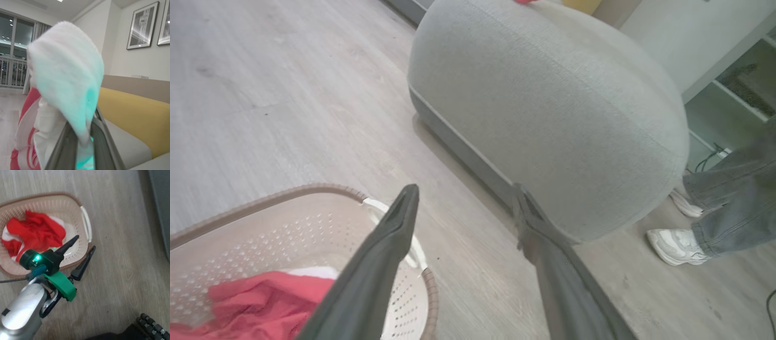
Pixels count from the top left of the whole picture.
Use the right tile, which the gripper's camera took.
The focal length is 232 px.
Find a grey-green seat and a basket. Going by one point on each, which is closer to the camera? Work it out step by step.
Grey-green seat: at (549, 109), depth ≈ 37.8 cm
Basket: at (265, 222), depth ≈ 25.8 cm
Comparison: 25.8 < 37.8
Closer to the camera: basket
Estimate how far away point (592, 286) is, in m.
0.061
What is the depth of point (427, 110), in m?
0.550
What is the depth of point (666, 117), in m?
0.348
